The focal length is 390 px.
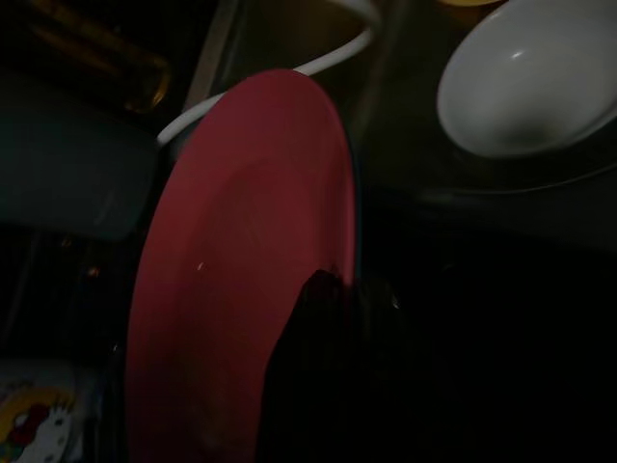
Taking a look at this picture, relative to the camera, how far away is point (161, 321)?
0.234 m

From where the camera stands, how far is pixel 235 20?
1.244ft

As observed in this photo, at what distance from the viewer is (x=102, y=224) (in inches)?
12.92

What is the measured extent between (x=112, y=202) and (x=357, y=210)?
0.284m

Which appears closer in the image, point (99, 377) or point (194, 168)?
point (194, 168)

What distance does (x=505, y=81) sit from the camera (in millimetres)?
337

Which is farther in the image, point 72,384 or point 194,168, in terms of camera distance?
point 72,384

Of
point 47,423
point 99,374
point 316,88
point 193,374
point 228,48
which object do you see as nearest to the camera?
point 316,88

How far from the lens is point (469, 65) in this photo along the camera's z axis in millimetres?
353

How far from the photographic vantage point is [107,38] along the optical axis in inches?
13.61

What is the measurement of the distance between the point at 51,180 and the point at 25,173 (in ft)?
0.053

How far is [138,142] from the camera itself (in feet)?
1.111

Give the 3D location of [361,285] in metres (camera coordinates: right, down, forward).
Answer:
(0.011, 0.013, 0.087)

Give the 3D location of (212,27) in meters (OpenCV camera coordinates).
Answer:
(-0.095, -0.194, 0.382)

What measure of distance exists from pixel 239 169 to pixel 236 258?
0.045 m

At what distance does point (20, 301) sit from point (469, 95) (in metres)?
0.475

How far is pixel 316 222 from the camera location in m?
0.147

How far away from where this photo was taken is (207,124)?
0.684ft

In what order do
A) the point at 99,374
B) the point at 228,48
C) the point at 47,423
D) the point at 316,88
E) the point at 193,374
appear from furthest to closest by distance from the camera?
the point at 228,48
the point at 99,374
the point at 47,423
the point at 193,374
the point at 316,88

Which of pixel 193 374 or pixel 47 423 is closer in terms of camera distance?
pixel 193 374

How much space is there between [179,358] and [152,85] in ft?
0.896

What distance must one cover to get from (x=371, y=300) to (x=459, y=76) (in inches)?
13.22

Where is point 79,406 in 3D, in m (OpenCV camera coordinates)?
(-0.170, 0.132, 0.290)
